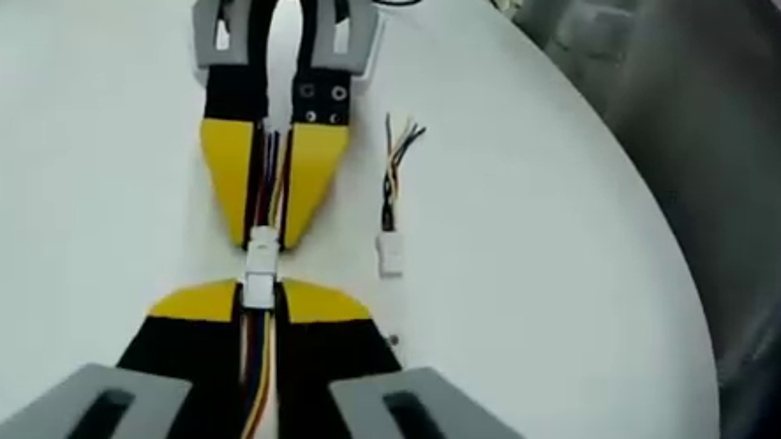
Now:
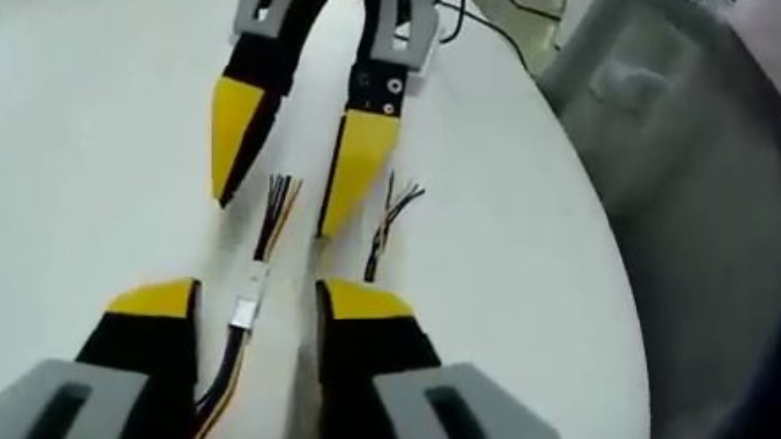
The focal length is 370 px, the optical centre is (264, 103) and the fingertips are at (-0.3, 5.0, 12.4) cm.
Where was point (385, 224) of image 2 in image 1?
[391, 169]
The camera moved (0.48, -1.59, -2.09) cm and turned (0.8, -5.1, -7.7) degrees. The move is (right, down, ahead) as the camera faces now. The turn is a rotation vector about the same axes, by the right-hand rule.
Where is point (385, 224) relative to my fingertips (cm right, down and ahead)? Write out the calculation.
Match in image 1: (391, 169)
Lens distortion: too large to triangulate
Depth by eye ~ 18.3 cm
Right of the camera ~ 6.5 cm
Down from the camera ~ 6.5 cm
Offset = (right, down, depth) - fingertips = (6.5, 6.5, 18.3) - (-0.3, 5.0, 12.4) = (6.8, 1.5, 5.9) cm
Between the fingers? no
